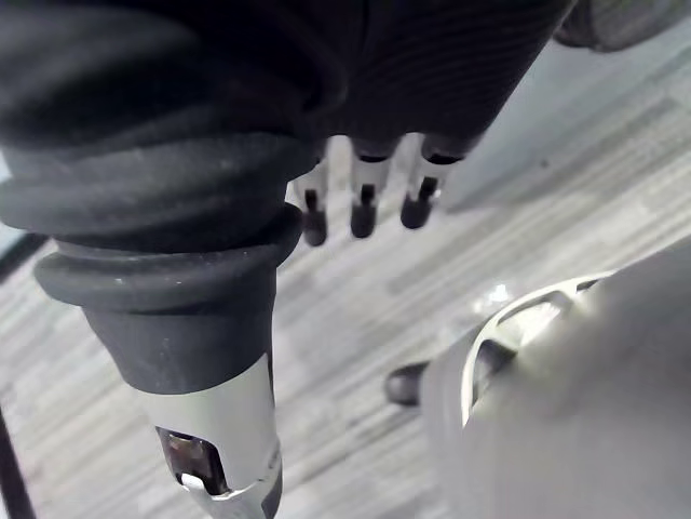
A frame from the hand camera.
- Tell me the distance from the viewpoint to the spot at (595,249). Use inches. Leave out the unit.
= 19.3
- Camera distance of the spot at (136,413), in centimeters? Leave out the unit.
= 66.4
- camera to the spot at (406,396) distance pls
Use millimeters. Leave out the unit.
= 520
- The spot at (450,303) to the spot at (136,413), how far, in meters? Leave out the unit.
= 0.651
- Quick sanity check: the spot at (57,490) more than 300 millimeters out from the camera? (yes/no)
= Yes
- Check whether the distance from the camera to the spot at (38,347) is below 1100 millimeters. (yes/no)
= Yes
